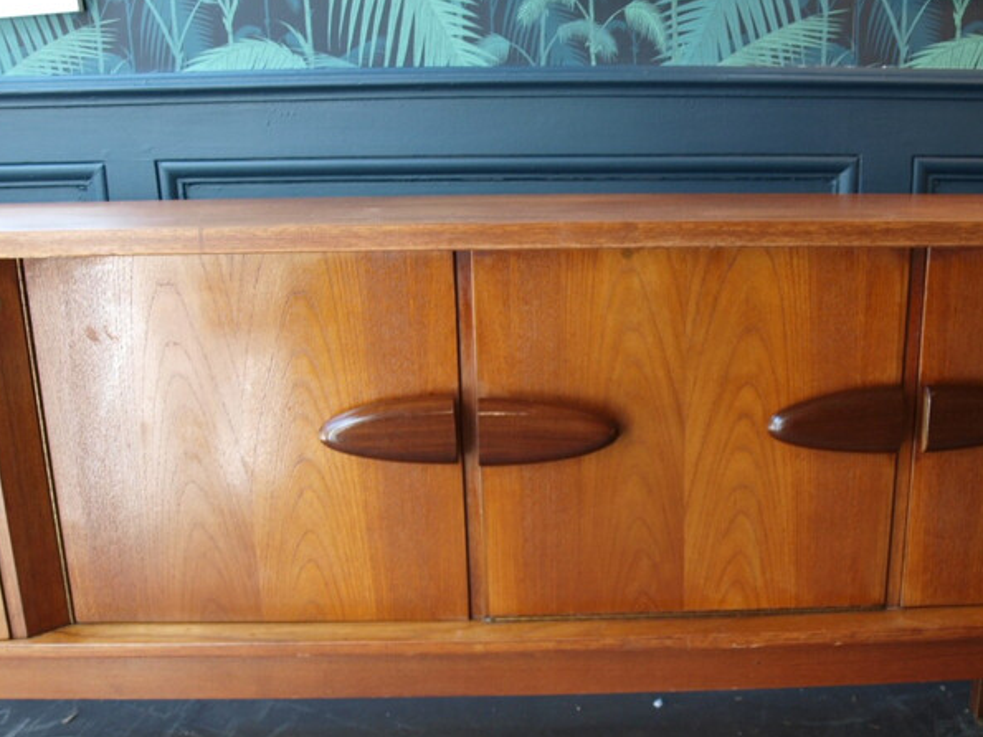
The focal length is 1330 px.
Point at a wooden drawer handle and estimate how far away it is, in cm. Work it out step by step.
Position in the image: (537, 432)
Endpoints: (476, 432), (618, 432)
Apparent size = 618 − 476 = 142 px
Physical size ≈ 14.6 cm
Depth = focal length × physical size / apparent size = 1330 × 14.6 / 142 = 136.7 cm
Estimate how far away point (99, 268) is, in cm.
134.5
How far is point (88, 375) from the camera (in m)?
1.373
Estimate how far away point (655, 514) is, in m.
1.420
